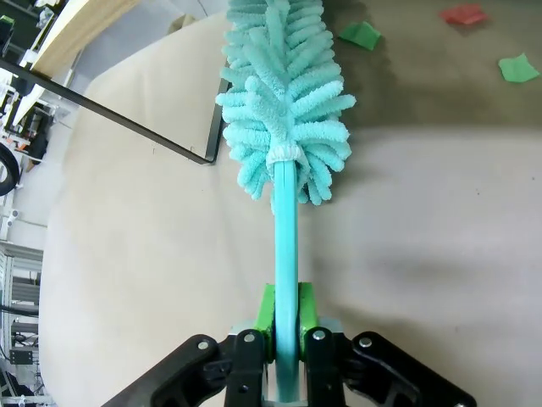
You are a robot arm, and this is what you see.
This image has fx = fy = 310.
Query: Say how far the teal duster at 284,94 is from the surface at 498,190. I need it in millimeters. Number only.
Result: 130
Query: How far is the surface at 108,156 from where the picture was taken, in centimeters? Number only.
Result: 36.2
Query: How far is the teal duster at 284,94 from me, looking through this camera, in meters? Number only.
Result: 0.131
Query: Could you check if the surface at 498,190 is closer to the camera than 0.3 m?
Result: Yes
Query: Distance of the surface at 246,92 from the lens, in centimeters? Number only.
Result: 13.9
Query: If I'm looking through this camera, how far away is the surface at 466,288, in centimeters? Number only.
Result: 13.9
